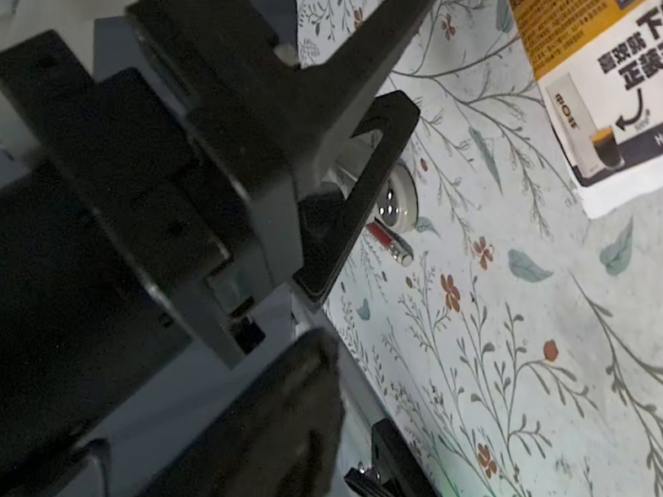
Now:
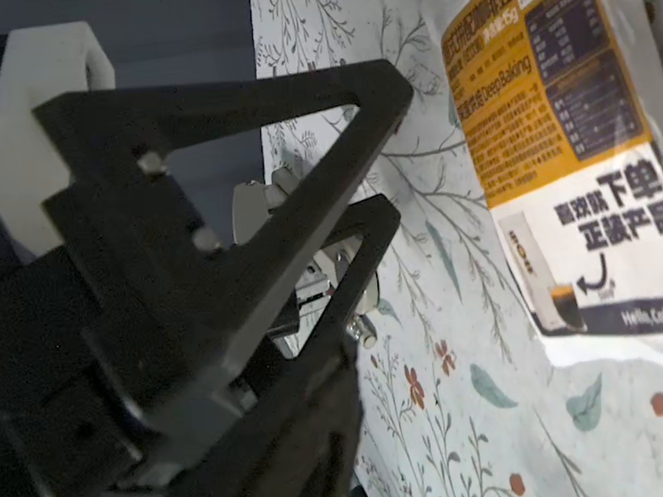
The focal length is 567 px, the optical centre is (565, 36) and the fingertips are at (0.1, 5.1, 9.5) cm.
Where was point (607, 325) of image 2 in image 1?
[642, 152]
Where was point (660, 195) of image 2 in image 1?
out of view
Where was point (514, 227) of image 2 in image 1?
[560, 90]
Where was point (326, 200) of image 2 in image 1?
[390, 38]
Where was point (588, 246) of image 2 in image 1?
[627, 86]
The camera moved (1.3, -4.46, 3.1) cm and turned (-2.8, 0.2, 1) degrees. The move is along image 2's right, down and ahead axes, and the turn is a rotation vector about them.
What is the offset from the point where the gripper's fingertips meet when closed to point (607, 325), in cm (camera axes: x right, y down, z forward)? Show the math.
Same point in image 1: (642, 152)
Lens distortion: small
Without the rotation = (642, 152) rotated by (2.8, -0.2, -1) degrees = (641, 122)
Disparity in y = 122 - 325 = -203 px
Pixels from centre = 122 - 36 = 86 px
Depth = (focal length * move down - pixels from centre * move ahead) / disparity = (567 * (-4.46) - 86 * 3.1) / (-203) = (-2528.82 - 266.6) / (-203) = -2795.42 / (-203) = 13.8 cm
Right of the camera: about 1.0 cm
Down from the camera: about 6.6 cm
From the fingertips = (right, down, depth) - fingertips = (1.0, 6.6, 13.8) - (0.1, 5.1, 9.5) = (0.9, 1.5, 4.3) cm
Would closing now pinch that exact spot? no
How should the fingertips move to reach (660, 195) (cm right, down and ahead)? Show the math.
Same point in image 1: out of view, so can't triangulate
Depth by eye: about 12.1 cm
Right of the camera: about 2.0 cm
Down from the camera: about 3.2 cm
From the fingertips = (right, down, depth) - fingertips = (2.0, 3.2, 12.1) - (0.1, 5.1, 9.5) = (1.9, -1.9, 2.6) cm
Would closing now pinch that exact spot? no
